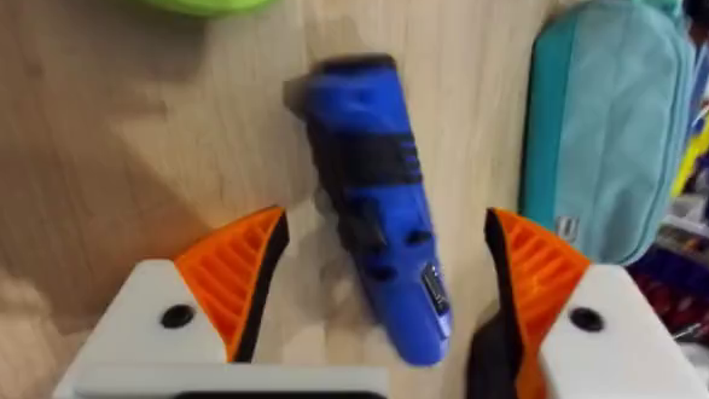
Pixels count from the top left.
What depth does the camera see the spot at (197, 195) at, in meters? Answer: 0.171 meters
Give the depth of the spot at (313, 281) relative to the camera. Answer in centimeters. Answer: 23.6 centimeters
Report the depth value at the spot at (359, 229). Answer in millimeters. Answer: 198 millimeters
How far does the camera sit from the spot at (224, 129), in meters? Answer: 0.169 meters
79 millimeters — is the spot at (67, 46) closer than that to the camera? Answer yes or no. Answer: no
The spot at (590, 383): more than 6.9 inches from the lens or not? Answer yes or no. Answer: no
